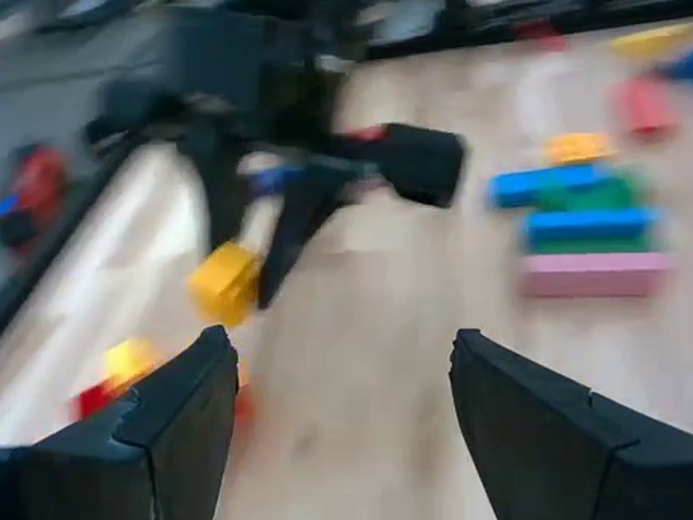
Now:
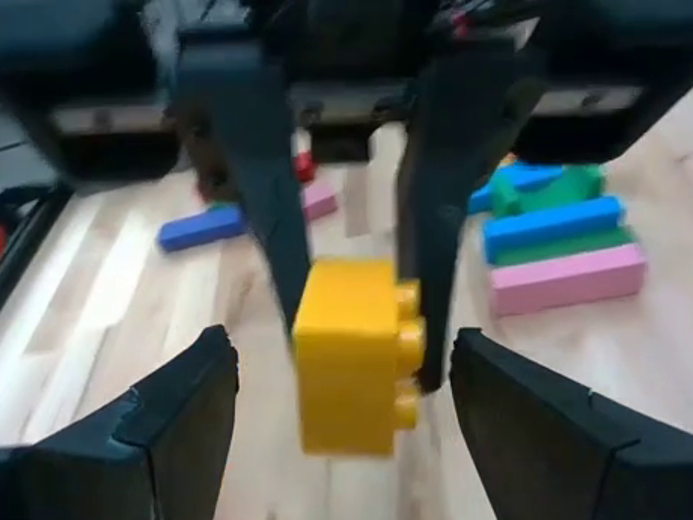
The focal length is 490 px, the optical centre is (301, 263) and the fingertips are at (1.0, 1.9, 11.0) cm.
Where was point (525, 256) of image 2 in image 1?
[561, 248]
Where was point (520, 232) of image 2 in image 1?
[558, 227]
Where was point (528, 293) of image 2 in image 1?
[557, 280]
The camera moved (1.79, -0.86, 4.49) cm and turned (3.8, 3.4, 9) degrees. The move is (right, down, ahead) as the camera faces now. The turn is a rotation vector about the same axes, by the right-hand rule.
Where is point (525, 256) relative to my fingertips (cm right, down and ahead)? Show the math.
In image 1: (561, 248)
Lens distortion: small, but the parallax is too slight for a reliable depth
Depth: about 28.3 cm
Right of the camera = (x - centre x) * depth / focal length = (525 - 301) * 28.3 / 490 = 12.9 cm
Down from the camera = (y - centre y) * depth / focal length = (256 - 263) * 28.3 / 490 = -0.4 cm
Offset = (right, down, depth) - fingertips = (12.9, -0.4, 28.3) - (1.0, 1.9, 11.0) = (11.9, -2.3, 17.3) cm
Would closing now pinch that exact spot? no
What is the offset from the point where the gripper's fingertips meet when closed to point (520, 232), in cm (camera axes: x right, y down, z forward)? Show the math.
In image 1: (558, 227)
Lens distortion: small
Without the rotation = (558, 227) rotated by (-3.8, -3.4, -9) degrees = (515, 224)
Disparity in y = 224 - 232 = -8 px, too small to triangulate
Depth: about 28.3 cm
Right of the camera: about 12.8 cm
Down from the camera: about -1.8 cm
Offset = (right, down, depth) - fingertips = (12.8, -1.8, 28.3) - (1.0, 1.9, 11.0) = (11.8, -3.7, 17.3) cm
Would closing now pinch that exact spot? no
